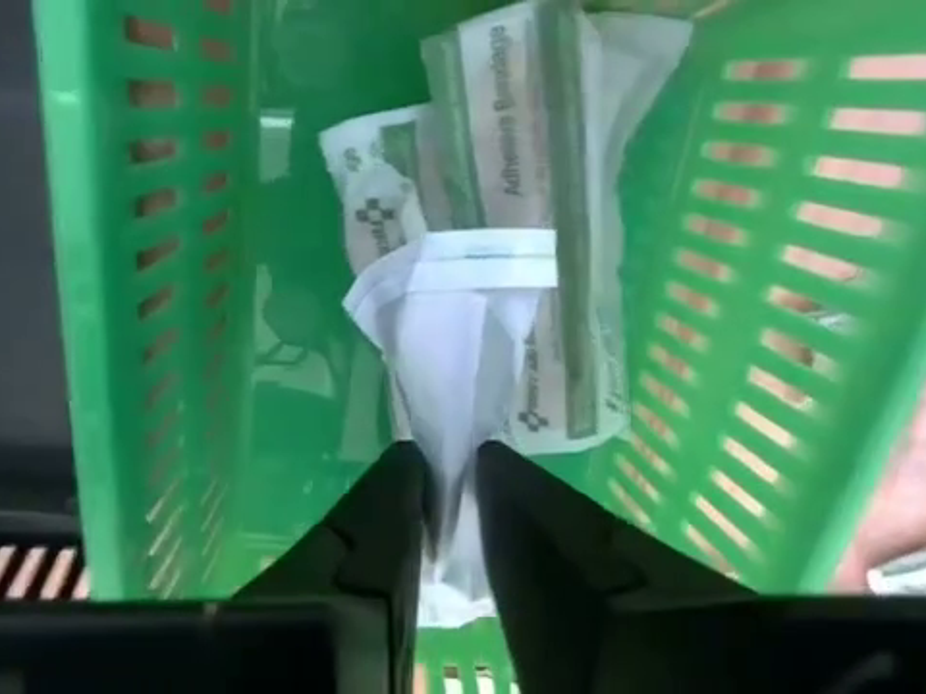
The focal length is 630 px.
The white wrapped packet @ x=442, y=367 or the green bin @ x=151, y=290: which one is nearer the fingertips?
white wrapped packet

